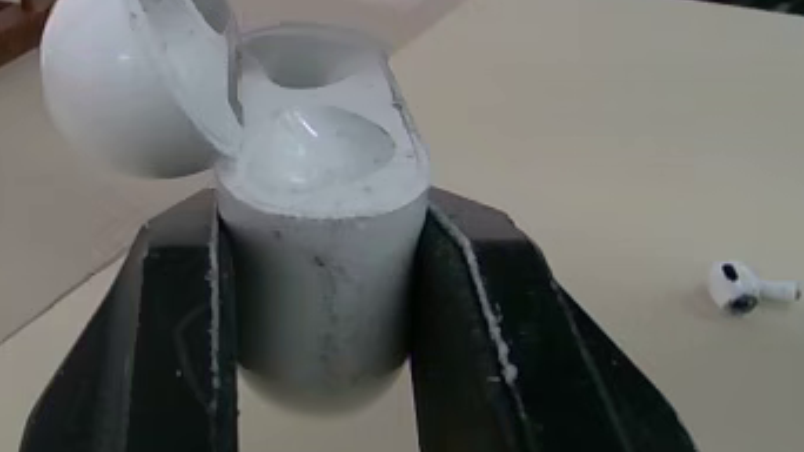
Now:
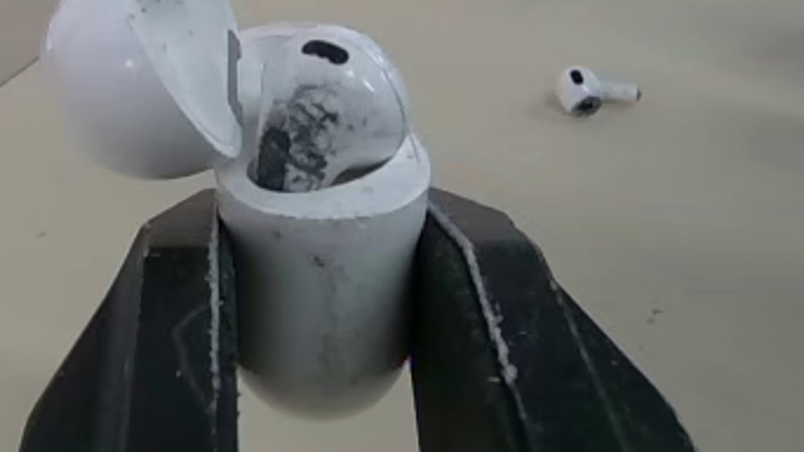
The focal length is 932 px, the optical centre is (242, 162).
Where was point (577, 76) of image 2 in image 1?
[730, 271]
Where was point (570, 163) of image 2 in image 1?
[725, 368]
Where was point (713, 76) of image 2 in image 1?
out of view
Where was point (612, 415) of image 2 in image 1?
on the gripper
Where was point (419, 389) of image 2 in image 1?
on the gripper
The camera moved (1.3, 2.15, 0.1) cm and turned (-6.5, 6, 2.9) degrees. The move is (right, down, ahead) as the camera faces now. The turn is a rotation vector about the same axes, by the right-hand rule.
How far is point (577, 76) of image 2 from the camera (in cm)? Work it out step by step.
Same point in image 1: (730, 271)
Lens distortion: small
With the camera's turn undone = (730, 271) rotated by (6.5, -6, -2.9) degrees = (611, 141)
Shift in y = 141 − 76 = 65 px
Pixels from centre = 141 − 162 = -21 px
Depth = (focal length × move down − pixels from centre × move ahead) ÷ shift = (932 × 2.15 − (-21) × 0.1) ÷ 65 = (2003.8 − (-2.1)) ÷ 65 = 2005.9 ÷ 65 = 30.9 cm
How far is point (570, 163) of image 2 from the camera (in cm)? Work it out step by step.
Same point in image 1: (725, 368)
Lens distortion: small
With the camera's turn undone = (725, 368) rotated by (6.5, -6, -2.9) degrees = (607, 232)
Shift in y = 232 − 163 = 69 px
Pixels from centre = 232 − 162 = 70 px
Depth = (focal length × move down − pixels from centre × move ahead) ÷ shift = (932 × 2.15 − 70 × 0.1) ÷ 69 = (2003.8 − 7) ÷ 69 = 1996.8 ÷ 69 = 28.9 cm
